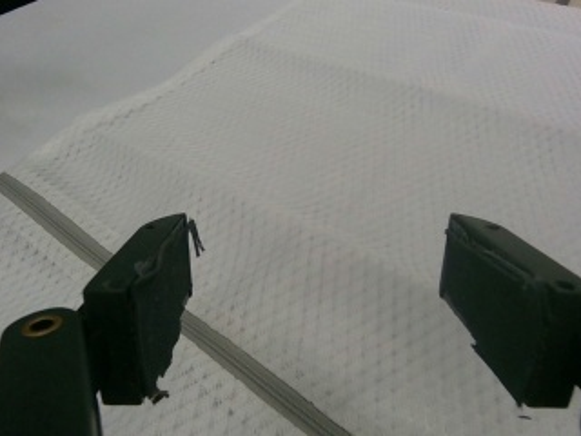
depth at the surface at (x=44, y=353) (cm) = 6.0
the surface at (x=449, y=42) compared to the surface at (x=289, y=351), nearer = surface at (x=289, y=351)
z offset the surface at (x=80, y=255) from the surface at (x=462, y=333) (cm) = 3.9
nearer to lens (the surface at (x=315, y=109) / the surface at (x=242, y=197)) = surface at (x=242, y=197)
